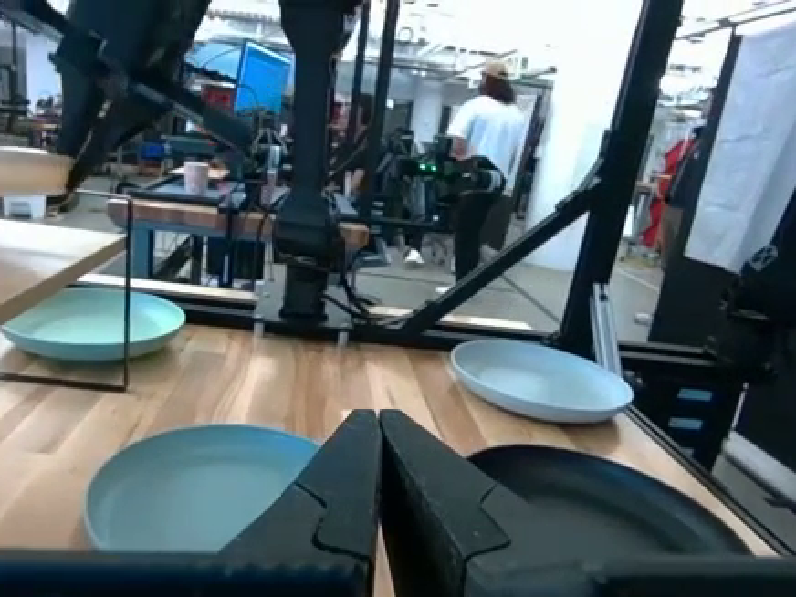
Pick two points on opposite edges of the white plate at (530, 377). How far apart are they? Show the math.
Actual size: about 19.4 cm
Edge pixels: (451, 360), (629, 404)
Apparent size = sqrt((629 - 451)^2 + (404 - 360)^2) = 183 px
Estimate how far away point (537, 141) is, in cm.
459.2
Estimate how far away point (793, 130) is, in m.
2.333
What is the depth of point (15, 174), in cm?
35.0
